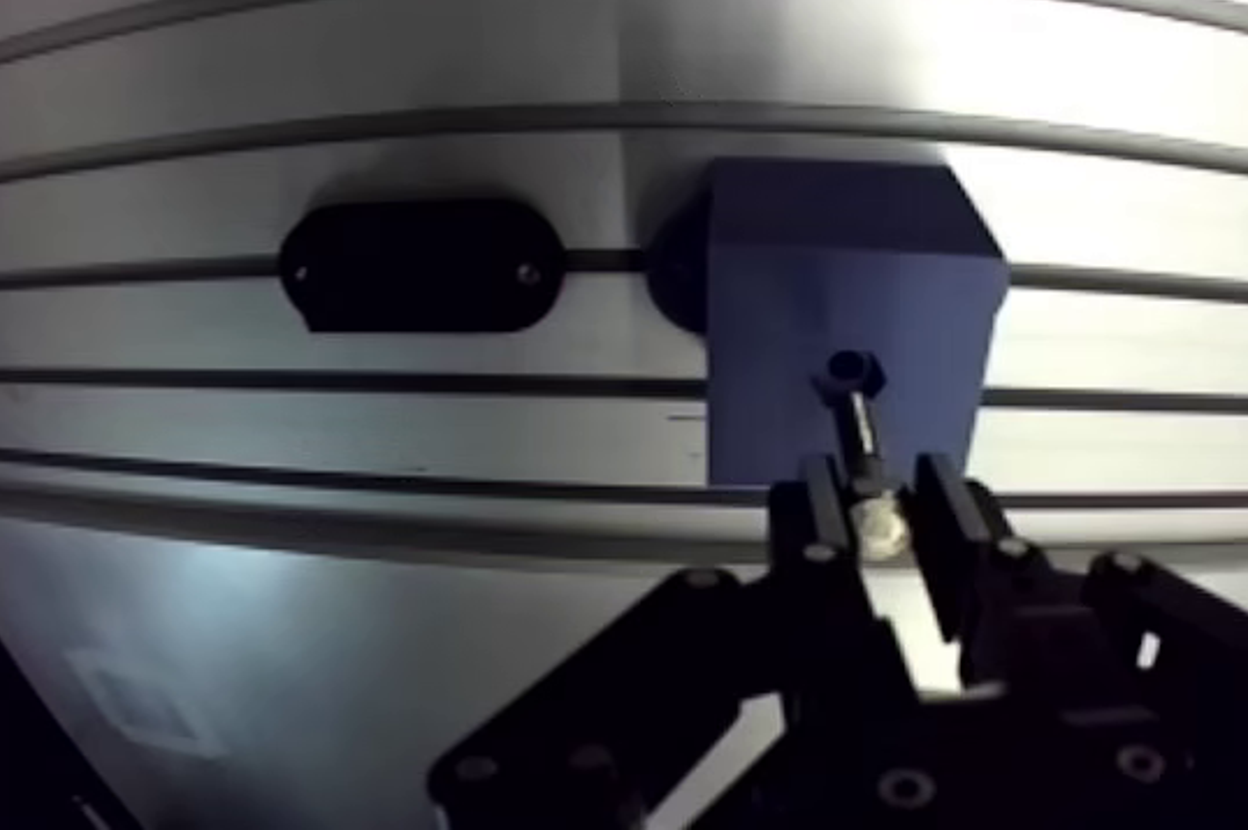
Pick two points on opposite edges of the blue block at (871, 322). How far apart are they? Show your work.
Physical size ≈ 7.3 cm
Edges: (708, 322), (991, 322)
Size in pixels = 991 - 708 = 283 px
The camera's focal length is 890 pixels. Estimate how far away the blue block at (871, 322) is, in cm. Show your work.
Depth = focal length * physical size / size in pixels = 890 * 7.3 / 283 = 23.0 cm
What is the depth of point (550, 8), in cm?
24.5
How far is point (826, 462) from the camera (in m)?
0.17
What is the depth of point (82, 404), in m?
0.33
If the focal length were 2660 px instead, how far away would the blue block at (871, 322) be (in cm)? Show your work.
Depth = focal length * physical size / size in pixels = 2660 * 7.3 / 283 = 68.6 cm
